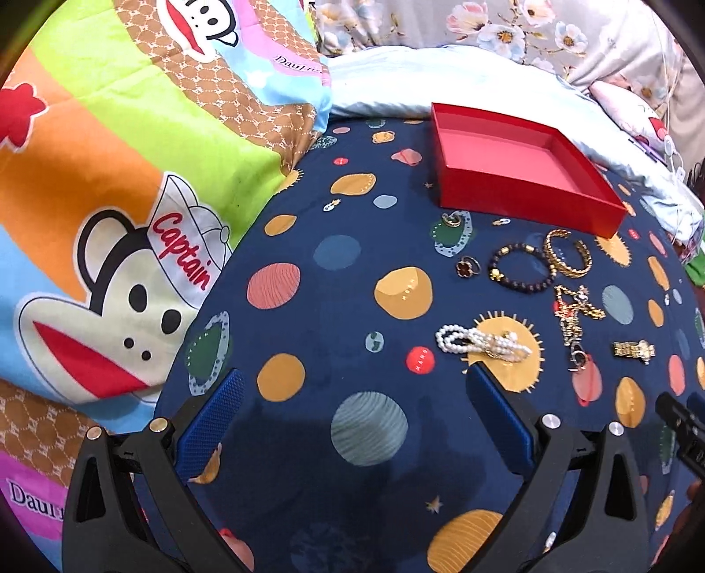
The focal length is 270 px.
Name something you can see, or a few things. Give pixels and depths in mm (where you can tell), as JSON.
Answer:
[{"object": "dark bead bracelet", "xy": [522, 271]}, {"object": "red tray", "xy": [524, 176]}, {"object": "gold bangle", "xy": [568, 253]}, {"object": "ring", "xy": [468, 266]}, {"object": "pearls", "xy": [482, 341], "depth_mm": 168}, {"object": "tangled chain", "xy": [573, 317]}]

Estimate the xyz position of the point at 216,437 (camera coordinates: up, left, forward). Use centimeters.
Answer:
(-5.6, 5.1, 8.1)

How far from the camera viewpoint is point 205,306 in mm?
219

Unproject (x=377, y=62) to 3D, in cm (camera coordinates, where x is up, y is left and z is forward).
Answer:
(72.4, -8.0, 65.5)

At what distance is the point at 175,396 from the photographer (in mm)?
169

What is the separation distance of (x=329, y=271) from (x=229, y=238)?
0.120 metres

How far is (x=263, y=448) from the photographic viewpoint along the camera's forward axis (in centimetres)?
14.7

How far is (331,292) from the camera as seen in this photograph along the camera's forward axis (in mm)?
214

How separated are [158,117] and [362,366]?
0.968 feet

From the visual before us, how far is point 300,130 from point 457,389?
39.3 centimetres

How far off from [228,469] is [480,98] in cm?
68.0

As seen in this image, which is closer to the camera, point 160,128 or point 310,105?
point 160,128

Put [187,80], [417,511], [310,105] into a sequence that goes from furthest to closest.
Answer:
[310,105], [187,80], [417,511]

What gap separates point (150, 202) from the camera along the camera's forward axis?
6.58 inches

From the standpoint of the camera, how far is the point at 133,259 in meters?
0.172

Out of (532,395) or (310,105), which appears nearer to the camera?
(532,395)

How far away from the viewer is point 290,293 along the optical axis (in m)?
0.217

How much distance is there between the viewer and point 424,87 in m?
0.447
